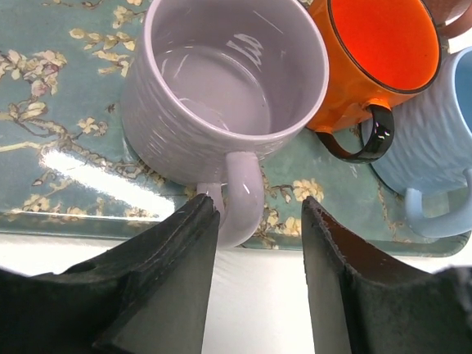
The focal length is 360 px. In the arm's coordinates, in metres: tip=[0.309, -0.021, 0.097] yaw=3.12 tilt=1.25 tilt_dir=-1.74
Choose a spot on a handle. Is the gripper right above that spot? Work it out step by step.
Handle: at (451, 224)
Going straight down, the gripper lands at: (251, 203)
Error right in the image: about 0.146 m
Error up in the image: about 0.004 m
Image right, in the arm's axes = (cos(yaw), sin(yaw)) = (cos(3.12), sin(3.12)) = (-1.000, 0.022)
Image up, in the arm's axes = (-sin(yaw), cos(yaw)) = (-0.022, -1.000)
Move = error right * image right + error up * image up = 0.146 * (-1.000, 0.022) + 0.004 * (-0.022, -1.000) = (-0.146, -0.001) m
New position = tip + move = (0.309, -0.021) + (-0.146, -0.001) = (0.163, -0.022) m
Length of the move = sqrt((-0.146)^2 + (-0.001)^2) = 0.146 m
Lined up (within 0.02 m)? 0.146 >= 0.02, so no
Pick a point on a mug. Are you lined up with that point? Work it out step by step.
Mug: at (224, 93)
Going straight down, the gripper lands at: (251, 203)
Error right in the image: about 0.003 m
Error up in the image: about 0.091 m
Image right, in the arm's axes = (cos(yaw), sin(yaw)) = (cos(3.12), sin(3.12)) = (-1.000, 0.022)
Image up, in the arm's axes = (-sin(yaw), cos(yaw)) = (-0.022, -1.000)
Move = error right * image right + error up * image up = 0.003 * (-1.000, 0.022) + 0.091 * (-0.022, -1.000) = (-0.005, -0.091) m
New position = tip + move = (0.309, -0.021) + (-0.005, -0.091) = (0.304, -0.112) m
Length of the move = sqrt((-0.005)^2 + (-0.091)^2) = 0.091 m
Lined up (within 0.02 m)? 0.091 >= 0.02, so no
